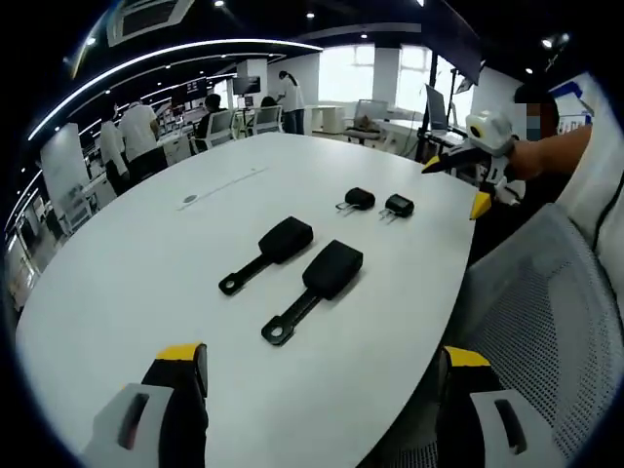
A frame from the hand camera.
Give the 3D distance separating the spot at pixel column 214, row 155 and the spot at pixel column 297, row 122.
It's about 2802mm.

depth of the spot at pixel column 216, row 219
About 393mm.

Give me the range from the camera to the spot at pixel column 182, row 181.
The depth is 580mm.

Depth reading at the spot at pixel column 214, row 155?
About 784mm from the camera.

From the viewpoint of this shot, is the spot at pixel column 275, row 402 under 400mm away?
Yes

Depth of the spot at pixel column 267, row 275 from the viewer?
Close to 288mm.

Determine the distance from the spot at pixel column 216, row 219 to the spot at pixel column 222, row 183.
About 204mm apart.

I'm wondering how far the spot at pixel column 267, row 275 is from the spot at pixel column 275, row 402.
Looks like 173mm.

